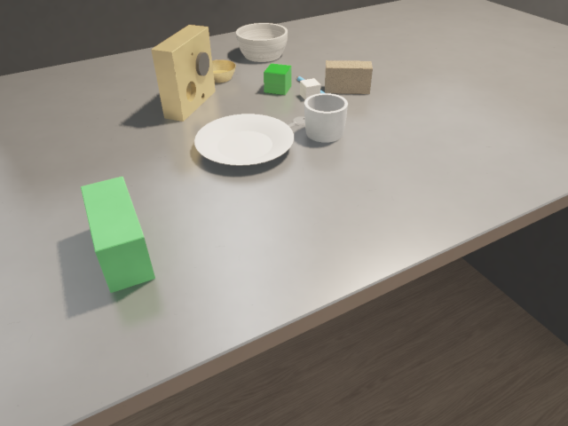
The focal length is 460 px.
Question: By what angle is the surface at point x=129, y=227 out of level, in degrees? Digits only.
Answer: 0

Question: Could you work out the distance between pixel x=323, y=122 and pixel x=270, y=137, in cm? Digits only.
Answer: 9.1

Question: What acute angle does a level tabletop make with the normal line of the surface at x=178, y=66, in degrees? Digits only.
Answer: 1

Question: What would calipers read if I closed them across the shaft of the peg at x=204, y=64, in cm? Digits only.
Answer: 4.1

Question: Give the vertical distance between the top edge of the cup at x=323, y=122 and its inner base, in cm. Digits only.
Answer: 5.1

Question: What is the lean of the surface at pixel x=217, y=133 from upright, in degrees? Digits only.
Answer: 65

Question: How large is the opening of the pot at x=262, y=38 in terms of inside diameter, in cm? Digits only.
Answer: 10.2

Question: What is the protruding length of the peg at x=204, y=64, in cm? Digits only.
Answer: 0.6

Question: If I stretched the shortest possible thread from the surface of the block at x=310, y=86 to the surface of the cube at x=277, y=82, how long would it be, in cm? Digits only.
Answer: 2.6

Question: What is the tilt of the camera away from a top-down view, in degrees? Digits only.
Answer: 50

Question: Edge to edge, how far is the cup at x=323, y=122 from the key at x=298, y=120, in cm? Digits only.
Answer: 1.1

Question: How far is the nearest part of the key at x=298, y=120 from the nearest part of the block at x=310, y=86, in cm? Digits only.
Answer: 6.6

